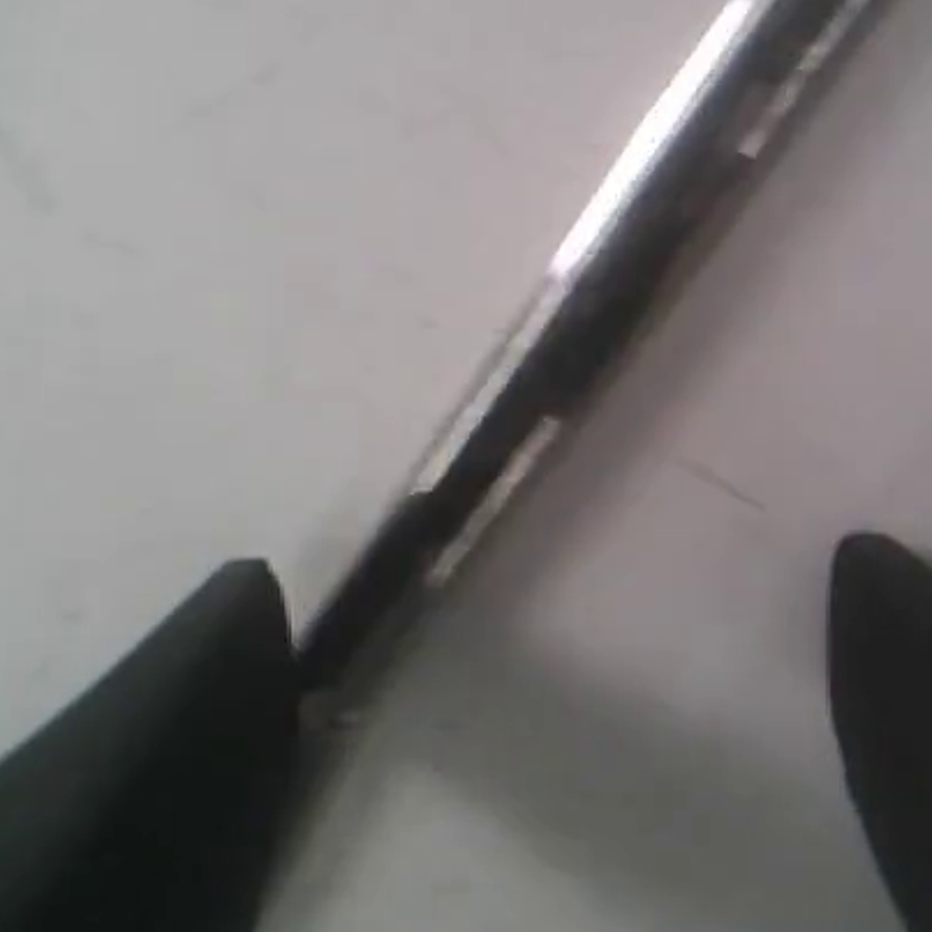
If the gripper moves 0.9 in in the direction it points, is it still short of the knife at pixel column 657, row 183, or not?
Answer:
no
Should the hand be moved left or right to match up with the knife at pixel column 657, row 183?
Answer:
right
Where is the knife at pixel column 657, row 183 vertically relative to where my hand is pointing, in the wrist camera image? No need to be exact.
Answer:
2 in up
